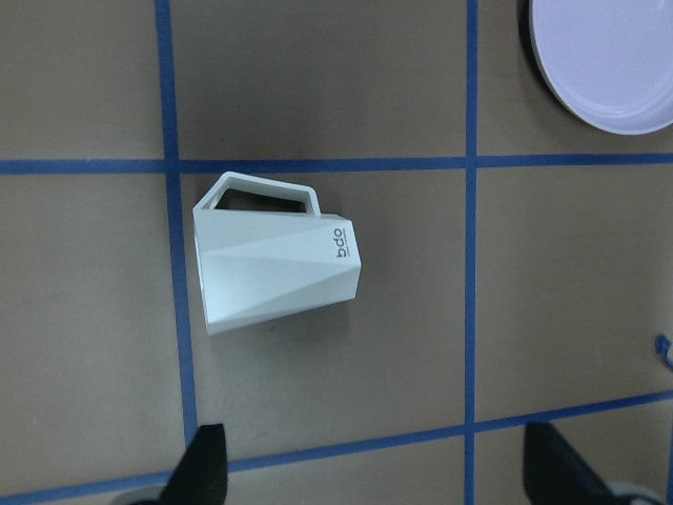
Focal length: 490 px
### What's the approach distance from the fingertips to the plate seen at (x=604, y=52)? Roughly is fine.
Approximately 28cm.

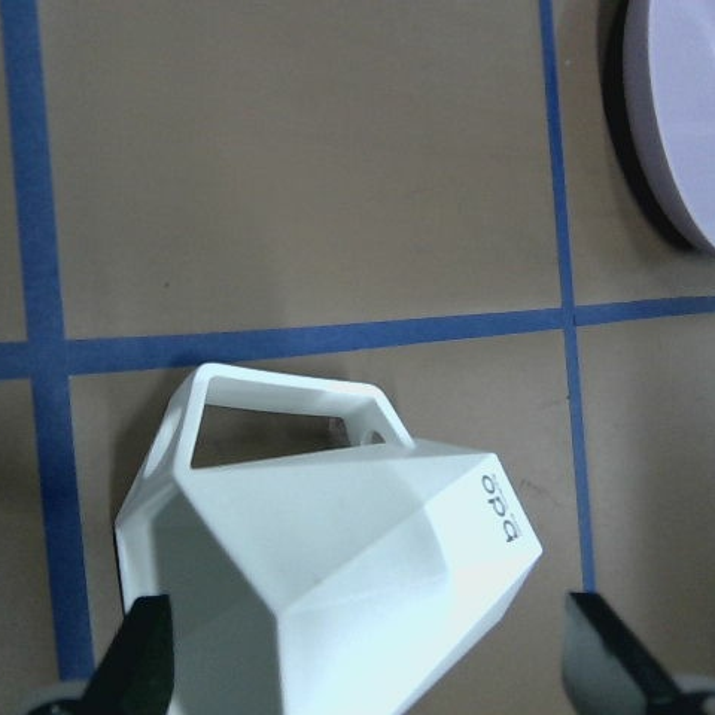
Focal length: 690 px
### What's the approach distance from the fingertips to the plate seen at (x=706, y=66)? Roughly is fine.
Approximately 27cm.

